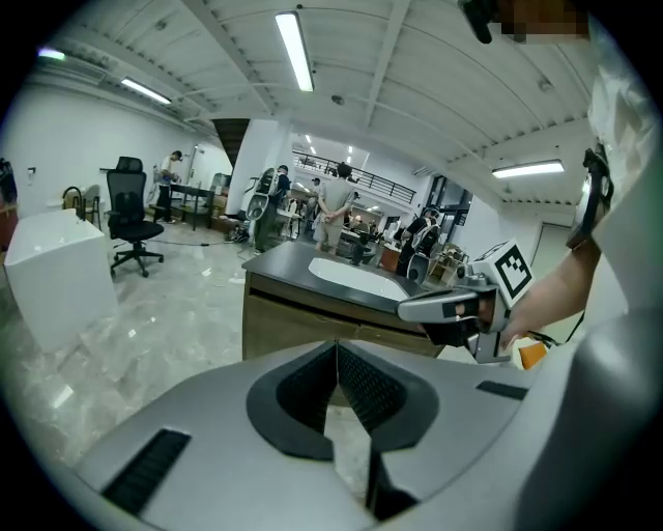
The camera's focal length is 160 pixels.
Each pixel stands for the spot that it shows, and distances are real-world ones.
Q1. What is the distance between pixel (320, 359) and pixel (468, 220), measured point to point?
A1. I get 568.2 cm.

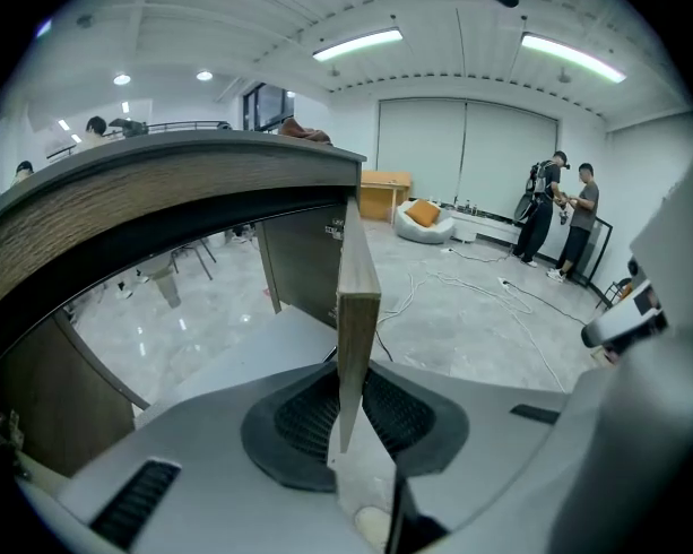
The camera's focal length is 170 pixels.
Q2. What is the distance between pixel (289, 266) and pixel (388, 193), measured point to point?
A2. I get 296.4 cm.

